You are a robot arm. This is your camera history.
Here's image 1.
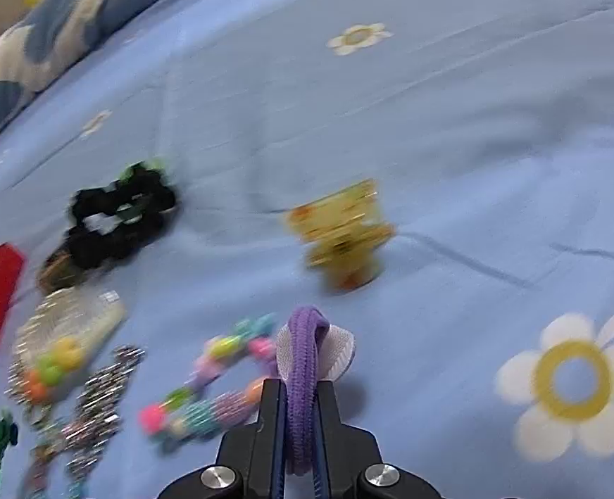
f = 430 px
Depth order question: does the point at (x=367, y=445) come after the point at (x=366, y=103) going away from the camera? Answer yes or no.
No
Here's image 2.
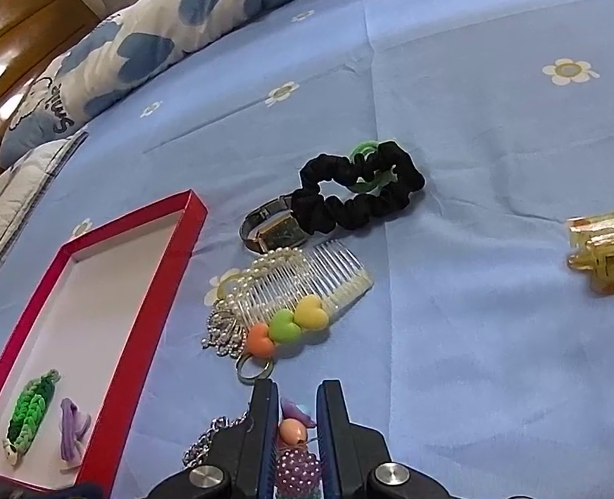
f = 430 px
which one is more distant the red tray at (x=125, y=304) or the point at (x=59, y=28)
point at (x=59, y=28)
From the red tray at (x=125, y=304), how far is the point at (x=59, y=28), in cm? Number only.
157.1
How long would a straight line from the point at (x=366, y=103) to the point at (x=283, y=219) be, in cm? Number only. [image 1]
9.6
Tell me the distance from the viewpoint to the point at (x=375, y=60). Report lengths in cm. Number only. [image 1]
28.3
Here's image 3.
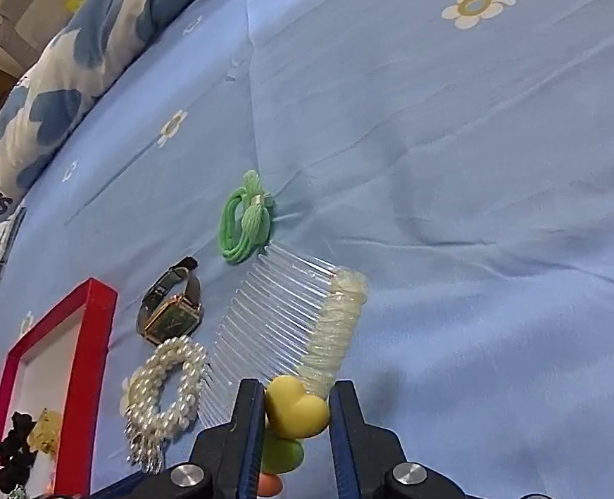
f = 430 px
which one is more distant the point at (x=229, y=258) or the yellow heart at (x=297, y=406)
point at (x=229, y=258)
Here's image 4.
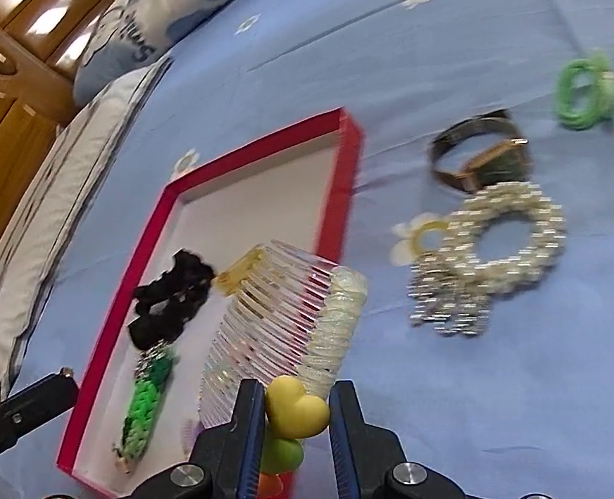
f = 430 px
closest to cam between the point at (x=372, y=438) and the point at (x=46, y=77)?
point at (x=372, y=438)
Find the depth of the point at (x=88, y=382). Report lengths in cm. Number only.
30.9
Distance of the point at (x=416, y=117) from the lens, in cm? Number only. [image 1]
22.7
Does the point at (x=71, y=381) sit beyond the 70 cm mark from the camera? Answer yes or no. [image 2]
No
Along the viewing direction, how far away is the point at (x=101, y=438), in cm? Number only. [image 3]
25.6
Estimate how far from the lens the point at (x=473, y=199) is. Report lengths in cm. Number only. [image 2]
26.1
